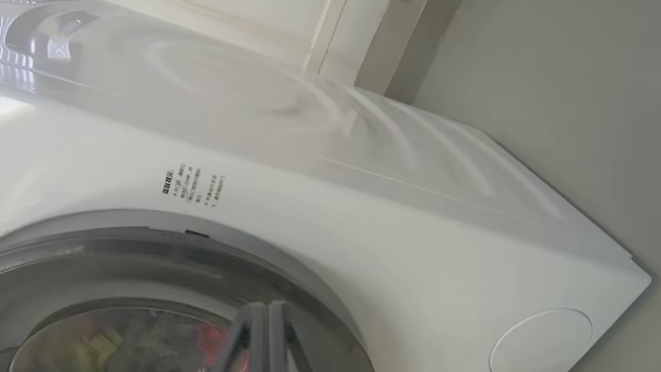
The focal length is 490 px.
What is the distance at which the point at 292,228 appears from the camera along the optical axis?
0.387 meters

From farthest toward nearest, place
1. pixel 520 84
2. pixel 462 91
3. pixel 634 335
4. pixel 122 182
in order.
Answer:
pixel 462 91 > pixel 520 84 > pixel 634 335 > pixel 122 182

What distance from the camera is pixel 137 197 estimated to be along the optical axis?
0.356m

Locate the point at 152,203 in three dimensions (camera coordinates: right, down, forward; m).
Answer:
(-0.139, 0.013, 0.360)

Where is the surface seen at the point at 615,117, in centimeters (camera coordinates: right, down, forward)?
(32.4, -7.7, 61.9)

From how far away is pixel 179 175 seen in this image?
35.5cm

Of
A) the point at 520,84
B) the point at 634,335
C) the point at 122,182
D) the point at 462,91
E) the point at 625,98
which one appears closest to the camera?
the point at 122,182

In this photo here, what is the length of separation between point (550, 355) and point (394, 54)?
0.719 m

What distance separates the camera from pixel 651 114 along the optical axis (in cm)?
57.9

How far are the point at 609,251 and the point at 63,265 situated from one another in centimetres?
48.6

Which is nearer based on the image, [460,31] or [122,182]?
[122,182]

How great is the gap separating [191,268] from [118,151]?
102 mm

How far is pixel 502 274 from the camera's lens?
1.437ft

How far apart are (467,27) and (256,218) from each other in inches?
29.01

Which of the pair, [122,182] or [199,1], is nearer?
[122,182]

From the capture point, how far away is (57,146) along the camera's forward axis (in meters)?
0.329

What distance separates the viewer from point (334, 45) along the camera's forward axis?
44.43 inches

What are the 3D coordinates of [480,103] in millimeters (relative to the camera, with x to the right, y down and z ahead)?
(243, -135, 872)

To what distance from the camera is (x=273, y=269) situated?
0.355 metres

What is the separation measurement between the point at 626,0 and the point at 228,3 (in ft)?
2.333

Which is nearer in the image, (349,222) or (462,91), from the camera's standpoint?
(349,222)

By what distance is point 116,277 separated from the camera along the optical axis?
1.095 ft

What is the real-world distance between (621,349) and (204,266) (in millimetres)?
441
